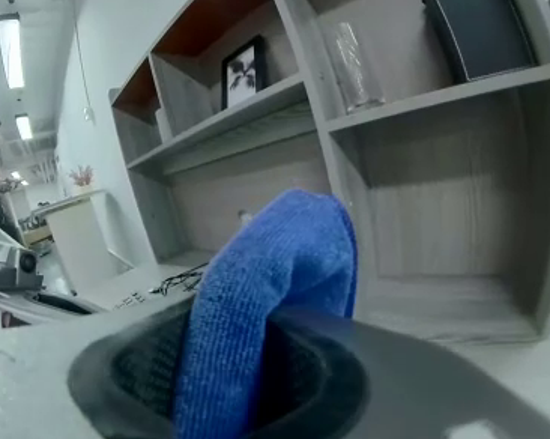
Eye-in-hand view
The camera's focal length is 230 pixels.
The offset in depth of the surface at (266, 215) relative to the cloth located at (233, 317) is 1.0 inches.
distance from the cloth located at (233, 317) to the surface at (71, 122) is roughly 109.6 inches
Looking at the surface at (63, 15) and the surface at (26, 96), the camera sits closer to the surface at (63, 15).
As for the surface at (117, 323) and the surface at (223, 163), the farther away is the surface at (223, 163).
Depth-wise, of the surface at (71, 122) and the surface at (30, 128), the nearer is the surface at (71, 122).
Measured in 3D, the distance from the surface at (30, 128) to the surface at (266, 215) is 182.7 inches.
